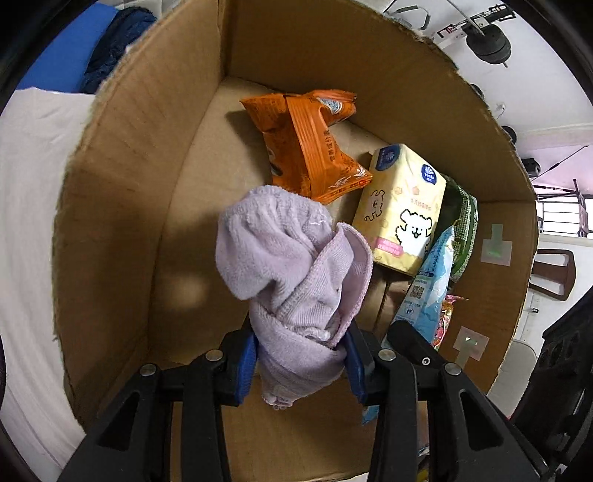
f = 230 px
more distant: the spot at pixel (359, 433) or the spot at pixel (464, 256)	The spot at pixel (464, 256).
nearer of the dog drawing at (416, 230) and the open cardboard box at (122, 208)	The open cardboard box.
straight-line distance the spot at pixel (270, 219) to the open cardboard box at (122, 208)	2.5 inches.
the bunched lilac towel at (289, 260) depth value	3.3 inches.
point-to-point distance the spot at pixel (464, 256)–the bunched lilac towel at (289, 260)	6.9 inches.
camera distance difference the orange snack pack at (308, 148) vs the spot at pixel (302, 358)	1.3 inches.
the spot at pixel (285, 274) depth (from camera)	3.3 inches.
the spot at pixel (157, 82) depth	2.3 inches.
